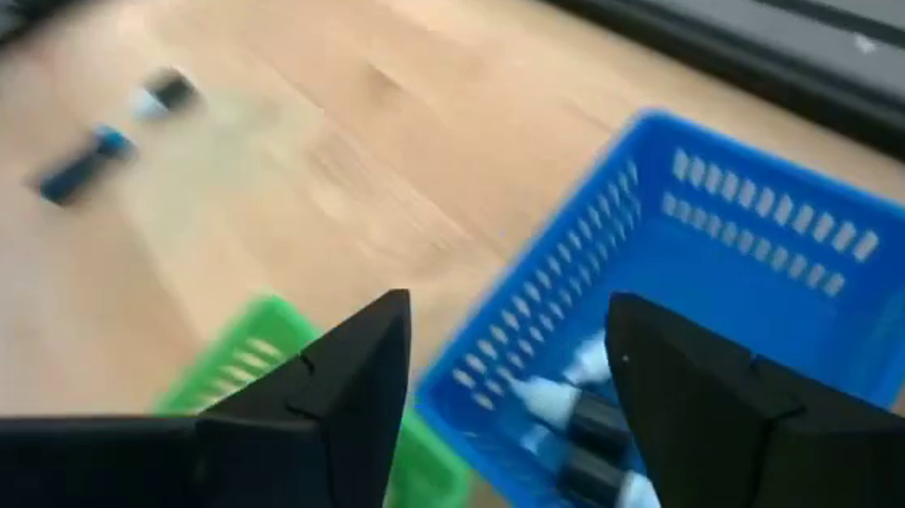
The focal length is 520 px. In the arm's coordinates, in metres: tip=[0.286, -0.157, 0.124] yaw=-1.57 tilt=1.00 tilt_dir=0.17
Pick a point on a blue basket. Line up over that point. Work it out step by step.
Blue basket: pixel (805, 266)
Spot straight below the gripper: (558, 442)
Offset right in the image ≈ 0.106 m
Offset up in the image ≈ 0.059 m
Image right, in the arm's axes = (cos(yaw), sin(yaw)) = (cos(-1.57), sin(-1.57)) = (0.001, -1.000)
Image up, in the arm's axes = (-sin(yaw), cos(yaw)) = (1.000, 0.001)
Move = offset right × image right + offset up × image up = 0.106 × (0.001, -1.000) + 0.059 × (1.000, 0.001) = (0.059, -0.106) m
Target = tip + move = (0.286, -0.157) + (0.059, -0.106) = (0.345, -0.263) m
Length of the move = √(0.059² + (-0.106)²) = 0.121 m
Lined up to begin with (within 0.02 m)? 0.121 ≥ 0.02, so no
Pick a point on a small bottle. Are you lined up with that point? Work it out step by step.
Small bottle: pixel (576, 412)
Spot straight below the gripper: (558, 442)
Offset right in the image ≈ 0.009 m
Offset up in the image ≈ 0.007 m
Image right, in the arm's axes = (cos(yaw), sin(yaw)) = (cos(-1.57), sin(-1.57)) = (0.001, -1.000)
Image up, in the arm's axes = (-sin(yaw), cos(yaw)) = (1.000, 0.001)
Move = offset right × image right + offset up × image up = 0.009 × (0.001, -1.000) + 0.007 × (1.000, 0.001) = (0.007, -0.009) m
Target = tip + move = (0.286, -0.157) + (0.007, -0.009) = (0.293, -0.166) m
Length of the move = √(0.007² + (-0.009)²) = 0.011 m
Lined up (within 0.02 m)? 0.011 < 0.02, so yes
